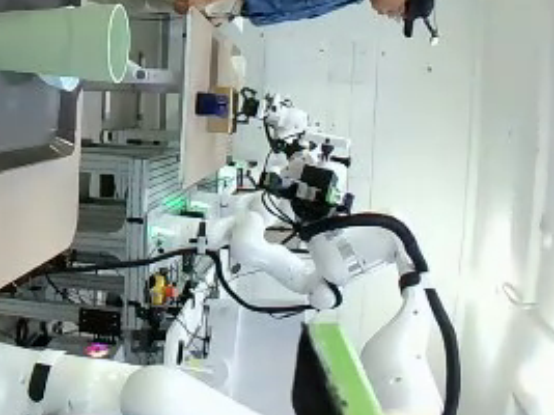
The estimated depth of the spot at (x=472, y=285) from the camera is 498.2 centimetres.
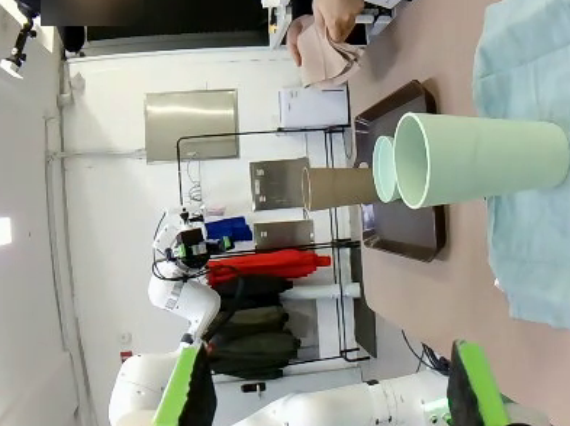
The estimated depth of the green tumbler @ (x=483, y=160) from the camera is 41.9 centimetres.
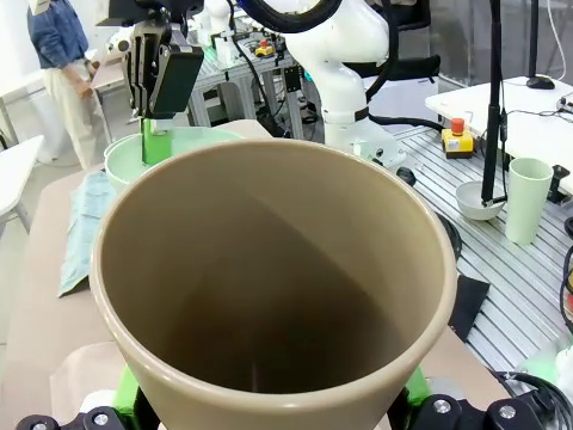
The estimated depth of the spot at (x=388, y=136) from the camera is 107.4 centimetres.
